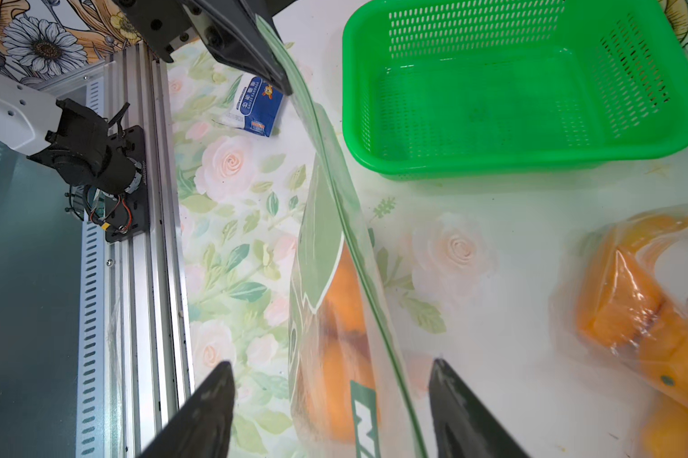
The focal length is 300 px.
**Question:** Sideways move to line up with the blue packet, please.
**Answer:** left 12.7cm

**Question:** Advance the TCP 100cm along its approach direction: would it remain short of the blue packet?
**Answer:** no

